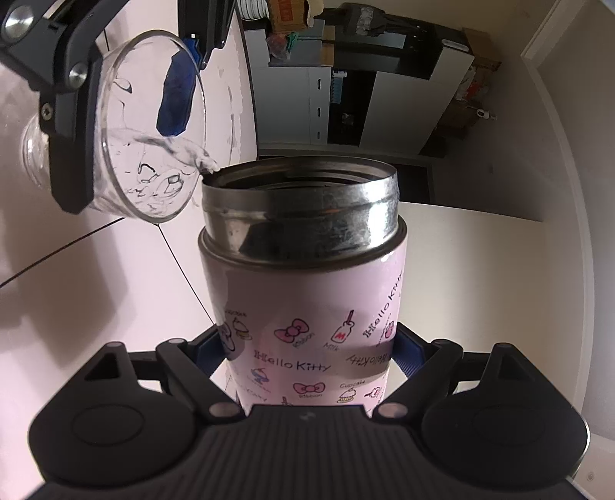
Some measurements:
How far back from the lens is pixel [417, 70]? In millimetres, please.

That's 1872 millimetres.

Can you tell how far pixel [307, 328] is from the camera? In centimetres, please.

About 8.0 centimetres.

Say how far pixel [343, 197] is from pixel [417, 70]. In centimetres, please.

My estimate is 253.2 centimetres.

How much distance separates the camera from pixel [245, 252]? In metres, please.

Roughly 0.076 metres from the viewpoint.

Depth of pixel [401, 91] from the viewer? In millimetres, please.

It's roughly 2051 millimetres from the lens.

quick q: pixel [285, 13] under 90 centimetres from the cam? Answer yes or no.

no

